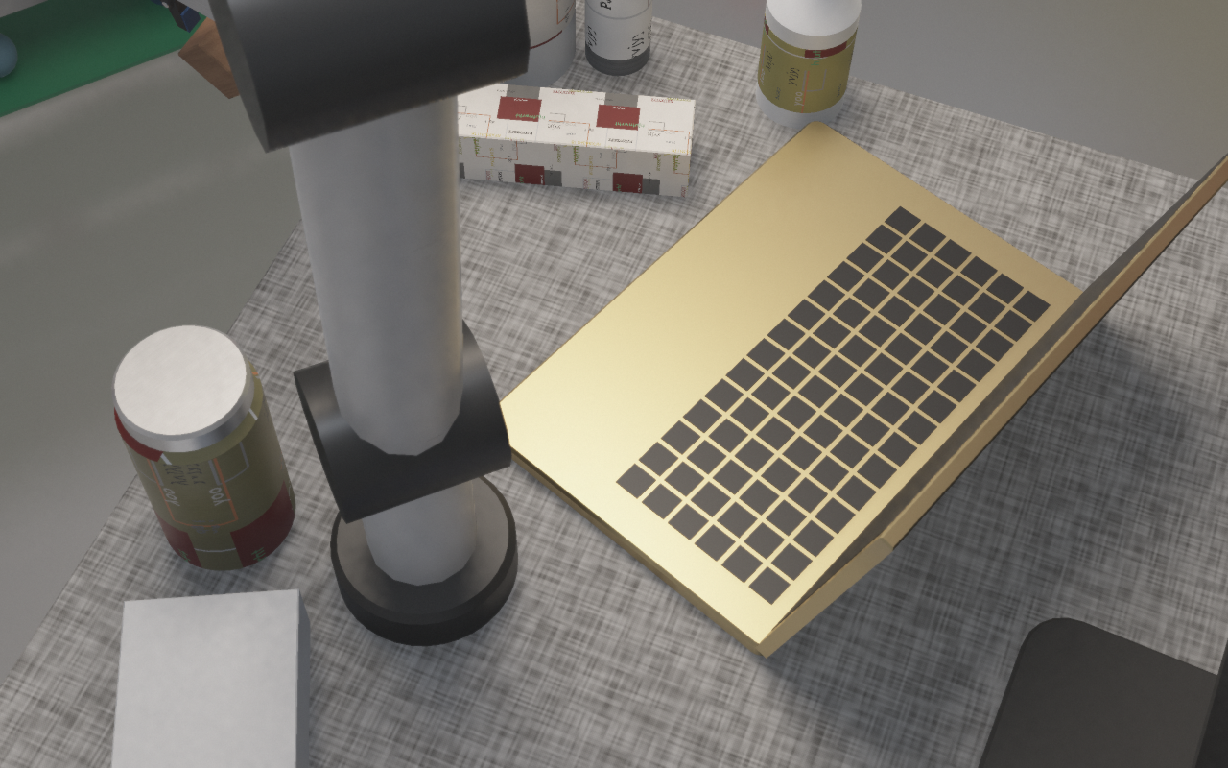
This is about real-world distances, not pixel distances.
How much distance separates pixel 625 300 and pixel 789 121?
0.597 feet

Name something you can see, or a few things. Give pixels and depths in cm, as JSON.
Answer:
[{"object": "jar", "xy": [204, 446], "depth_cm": 81.5}, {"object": "box", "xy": [576, 139], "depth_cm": 103.5}]

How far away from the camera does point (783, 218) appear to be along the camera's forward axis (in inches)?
41.01

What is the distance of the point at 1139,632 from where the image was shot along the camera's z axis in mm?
908

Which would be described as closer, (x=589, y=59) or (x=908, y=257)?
(x=908, y=257)

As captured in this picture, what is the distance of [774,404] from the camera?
0.967 meters

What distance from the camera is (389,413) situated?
0.719 metres

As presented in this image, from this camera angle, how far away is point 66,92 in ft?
7.017

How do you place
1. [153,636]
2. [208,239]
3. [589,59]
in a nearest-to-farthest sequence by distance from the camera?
[153,636], [589,59], [208,239]

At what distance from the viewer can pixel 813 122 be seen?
1.084 meters

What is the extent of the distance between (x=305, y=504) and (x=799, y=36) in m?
0.406

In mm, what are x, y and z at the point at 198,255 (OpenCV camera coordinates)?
(-490, -151, 2003)

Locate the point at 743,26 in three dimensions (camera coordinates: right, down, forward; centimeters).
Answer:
(17.0, -46.6, 221.6)

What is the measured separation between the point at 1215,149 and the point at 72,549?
4.710 feet

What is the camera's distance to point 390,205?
566 mm

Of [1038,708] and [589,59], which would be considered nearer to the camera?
[1038,708]

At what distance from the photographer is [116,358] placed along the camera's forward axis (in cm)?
192.3

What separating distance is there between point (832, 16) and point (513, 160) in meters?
0.212
